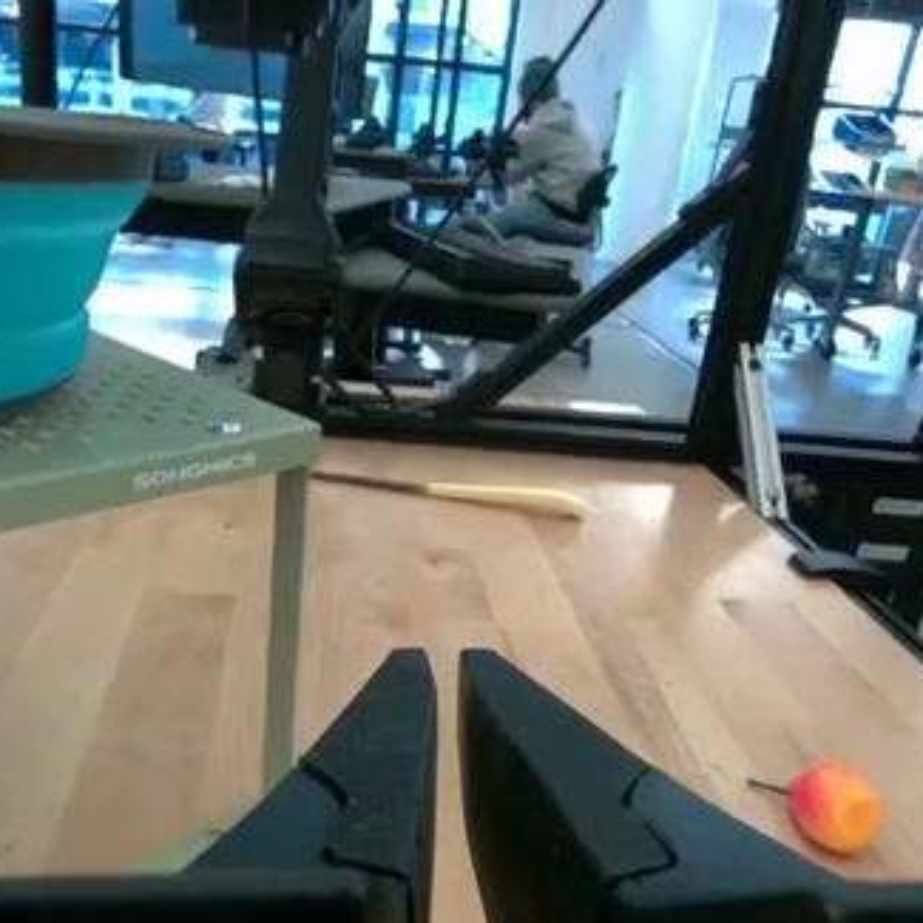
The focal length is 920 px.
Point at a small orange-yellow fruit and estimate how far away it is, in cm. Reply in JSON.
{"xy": [836, 805], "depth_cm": 34.0}
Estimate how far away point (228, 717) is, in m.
0.394
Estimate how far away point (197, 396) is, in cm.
29.2
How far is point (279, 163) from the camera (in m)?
0.696
